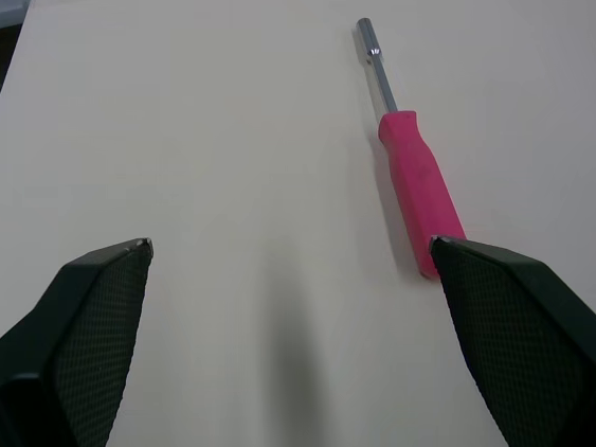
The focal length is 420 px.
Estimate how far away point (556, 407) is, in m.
0.061
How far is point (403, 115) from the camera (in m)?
0.201
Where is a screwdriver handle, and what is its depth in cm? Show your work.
Pixel: (429, 214)
Endpoints: (398, 199), (444, 184)
Apparent size = √((444 - 398)² + (199 - 184)²) = 48 px
Real size ≈ 2.0 cm
Distance from the camera = focal length · real size / apparent size = 420 · 2.0 / 48 = 17.5 cm
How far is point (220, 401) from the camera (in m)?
0.162
